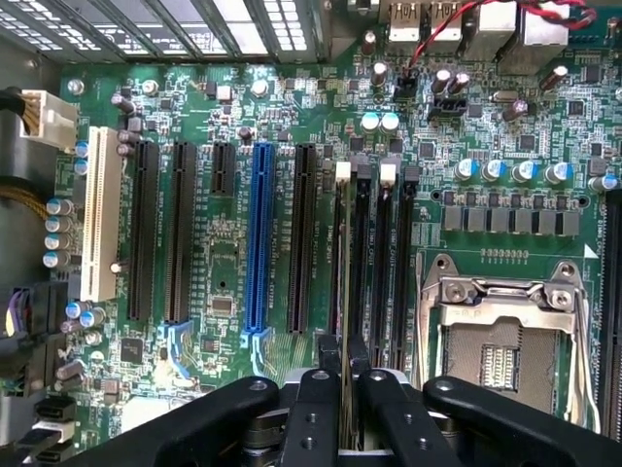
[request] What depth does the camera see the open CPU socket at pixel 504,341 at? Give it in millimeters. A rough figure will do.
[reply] It's about 176 mm away.
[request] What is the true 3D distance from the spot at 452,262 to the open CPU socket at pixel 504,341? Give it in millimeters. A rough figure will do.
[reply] Just about 44 mm.
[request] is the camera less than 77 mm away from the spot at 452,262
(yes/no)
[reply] no
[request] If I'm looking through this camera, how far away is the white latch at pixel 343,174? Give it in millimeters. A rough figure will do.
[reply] It's about 174 mm away.
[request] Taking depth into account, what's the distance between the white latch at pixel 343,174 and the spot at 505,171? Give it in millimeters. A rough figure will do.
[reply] It's about 77 mm.
